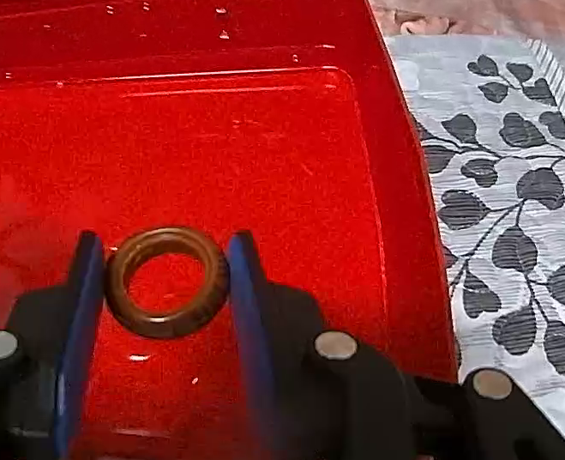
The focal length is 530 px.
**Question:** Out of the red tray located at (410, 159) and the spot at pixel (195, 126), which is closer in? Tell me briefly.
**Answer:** Closer: the red tray located at (410, 159)

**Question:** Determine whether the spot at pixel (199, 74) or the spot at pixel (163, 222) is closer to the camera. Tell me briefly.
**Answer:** That would be the spot at pixel (163, 222).

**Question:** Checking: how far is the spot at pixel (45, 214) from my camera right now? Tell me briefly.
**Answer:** Depth: 239 mm.

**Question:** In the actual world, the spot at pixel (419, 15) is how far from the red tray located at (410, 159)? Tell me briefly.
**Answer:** About 504 mm apart.

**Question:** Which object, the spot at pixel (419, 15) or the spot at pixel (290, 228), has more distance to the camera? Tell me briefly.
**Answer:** That would be the spot at pixel (419, 15).

